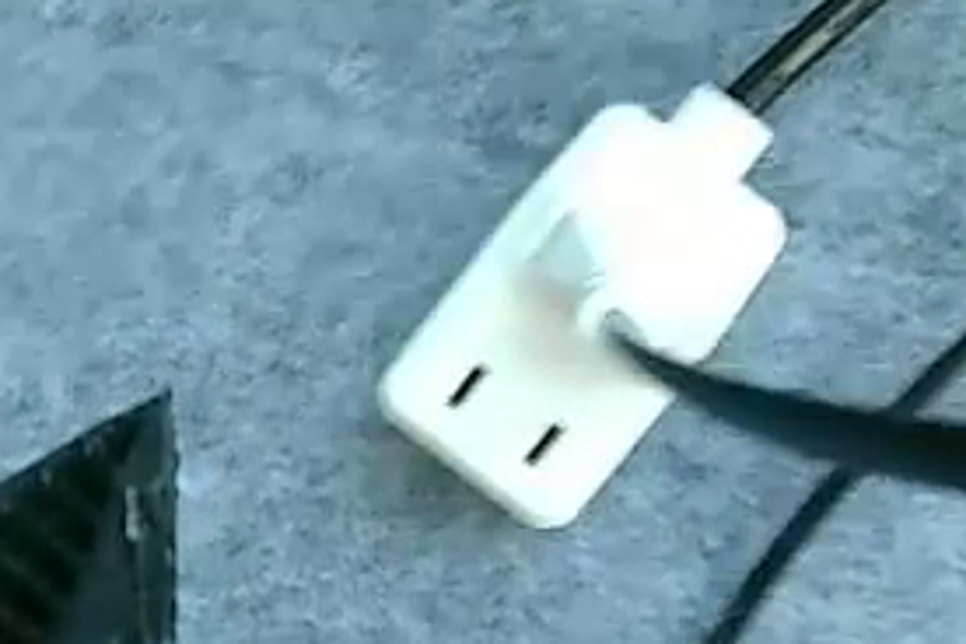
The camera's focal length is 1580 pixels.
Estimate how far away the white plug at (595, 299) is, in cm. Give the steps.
True size: about 5.7 cm
Edge pixels: (462, 473), (742, 110)
Size in the image = sqrt((742 - 462)^2 + (473 - 110)^2) = 458 px
Distance from the camera = focal length * true size / size in the image = 1580 * 5.7 / 458 = 19.7 cm
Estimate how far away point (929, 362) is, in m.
0.203
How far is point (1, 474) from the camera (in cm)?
23.1
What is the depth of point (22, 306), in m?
0.228
